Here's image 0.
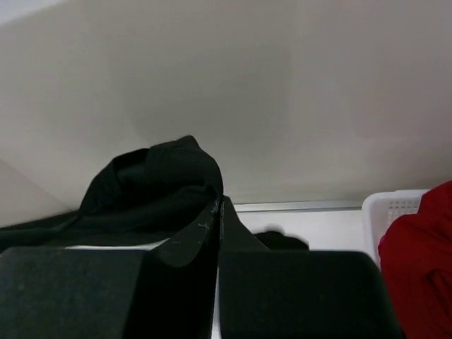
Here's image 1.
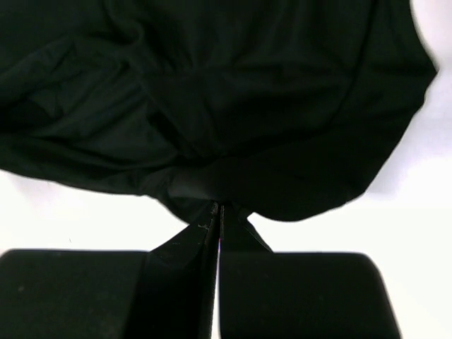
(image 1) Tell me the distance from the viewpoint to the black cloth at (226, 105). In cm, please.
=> 24.0
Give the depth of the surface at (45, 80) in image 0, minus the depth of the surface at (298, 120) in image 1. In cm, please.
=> 27.2
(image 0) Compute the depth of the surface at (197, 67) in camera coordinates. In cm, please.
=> 43.2
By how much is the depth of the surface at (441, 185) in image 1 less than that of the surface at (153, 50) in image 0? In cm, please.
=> 21.3
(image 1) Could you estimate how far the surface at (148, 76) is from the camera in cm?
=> 25.6
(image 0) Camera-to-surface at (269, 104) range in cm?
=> 47.2
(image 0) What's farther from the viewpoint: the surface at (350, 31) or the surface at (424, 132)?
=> surface at (424, 132)
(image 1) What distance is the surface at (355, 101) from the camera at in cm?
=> 20.3
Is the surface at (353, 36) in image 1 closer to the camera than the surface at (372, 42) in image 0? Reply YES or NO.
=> YES
